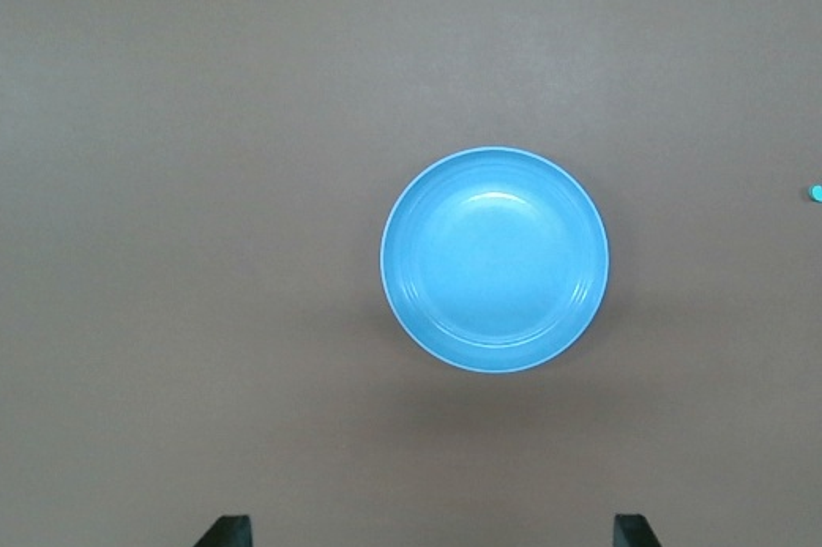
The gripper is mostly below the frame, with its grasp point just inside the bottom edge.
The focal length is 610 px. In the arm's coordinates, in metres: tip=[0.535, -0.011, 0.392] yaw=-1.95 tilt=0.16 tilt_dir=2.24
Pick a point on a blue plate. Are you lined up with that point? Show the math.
Blue plate: at (494, 246)
Spot straight below the gripper: (498, 266)
Gap right in the picture: about -0.003 m
Gap up in the picture: about 0.018 m
Picture right, in the arm's axes = (cos(yaw), sin(yaw)) = (cos(-1.95), sin(-1.95)) = (-0.370, -0.929)
Picture up, in the arm's axes = (-sin(yaw), cos(yaw)) = (0.929, -0.370)
Move = gap right * picture right + gap up * picture up = -0.003 * (-0.370, -0.929) + 0.018 * (0.929, -0.370) = (0.018, -0.004) m
Target = tip + move = (0.535, -0.011) + (0.018, -0.004) = (0.553, -0.015) m
Distance to move = sqrt(0.018^2 + (-0.004)^2) = 0.018 m
Lined up (within 0.02 m)? 0.018 < 0.02, so yes
